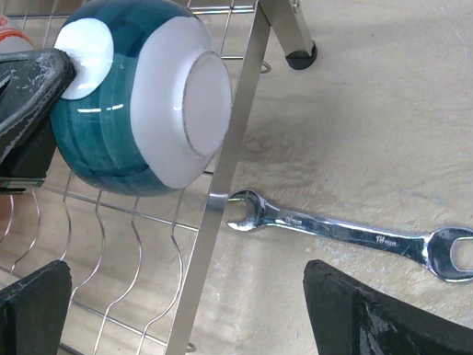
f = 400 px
> how much left or right till im lined up with the wrench
Tell me briefly.
15.0 cm to the right, approximately.
> How much approach distance remains between the fingertips and the teal bowl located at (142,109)? Answer in a sentence.
It's 7.6 cm.
> Is the gripper's aim off the teal bowl by no more than 4.3 cm? Write 1 for yes and 0 for no.
1
> How far must you still advance to be level with the wrench? Tell me briefly.
Approx. 6.4 cm.
